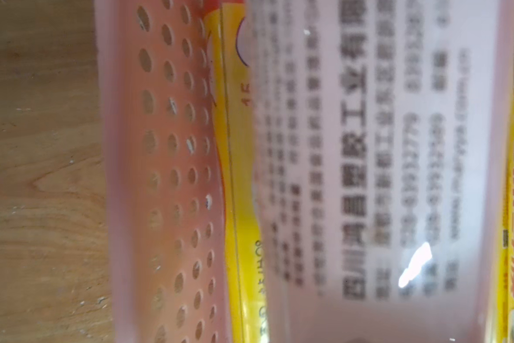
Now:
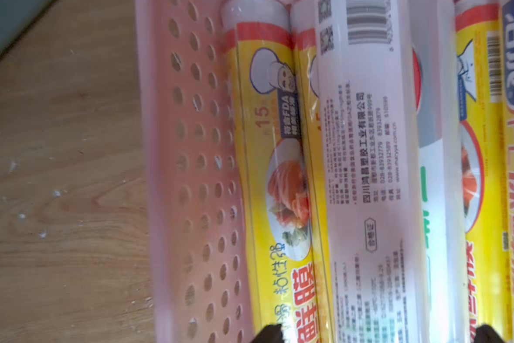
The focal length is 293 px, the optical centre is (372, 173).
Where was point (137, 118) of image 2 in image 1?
[90, 88]
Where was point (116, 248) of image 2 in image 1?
[61, 241]
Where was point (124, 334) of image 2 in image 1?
[70, 340]
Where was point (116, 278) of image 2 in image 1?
[61, 275]
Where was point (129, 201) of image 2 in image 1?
[78, 185]
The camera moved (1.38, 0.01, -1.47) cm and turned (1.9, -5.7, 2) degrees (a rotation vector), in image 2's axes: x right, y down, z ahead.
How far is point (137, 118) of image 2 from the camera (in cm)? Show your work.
Same point in image 1: (90, 88)
Lens distortion: small, but non-square pixels can throw off triangulation
Depth ≈ 20.0 cm
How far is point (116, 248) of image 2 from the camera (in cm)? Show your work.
Same point in image 1: (61, 241)
Lens distortion: small
Without the rotation = (61, 241) rotated by (-1.9, 5.7, -2) degrees = (117, 254)
Parallax in y = 254 − 248 = 6 px, too small to triangulate
Depth ≈ 20.1 cm
